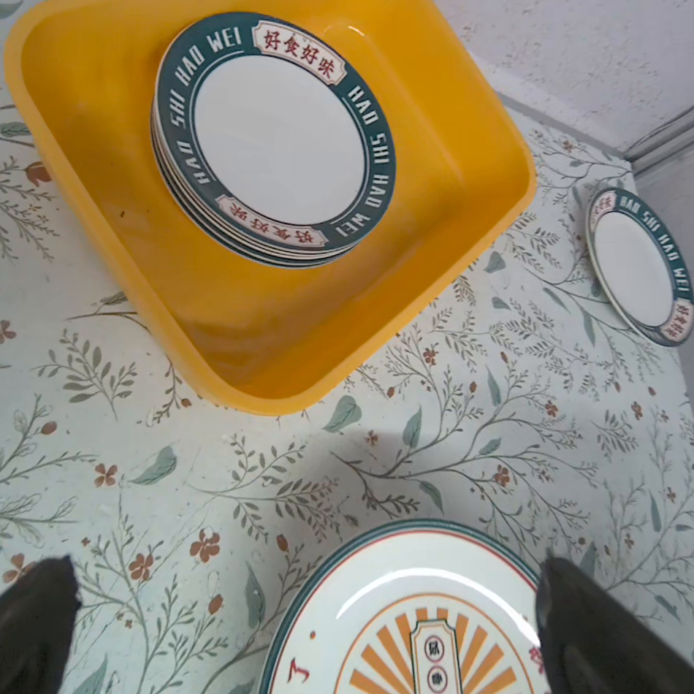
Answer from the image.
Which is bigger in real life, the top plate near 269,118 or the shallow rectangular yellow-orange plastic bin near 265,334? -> the shallow rectangular yellow-orange plastic bin
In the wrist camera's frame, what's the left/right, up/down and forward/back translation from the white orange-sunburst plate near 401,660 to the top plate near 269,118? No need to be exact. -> 8 cm left, 30 cm up, 10 cm forward
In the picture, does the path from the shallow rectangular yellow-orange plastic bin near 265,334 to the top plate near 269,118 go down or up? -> up
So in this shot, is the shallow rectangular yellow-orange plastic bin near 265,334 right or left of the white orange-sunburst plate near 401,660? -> left
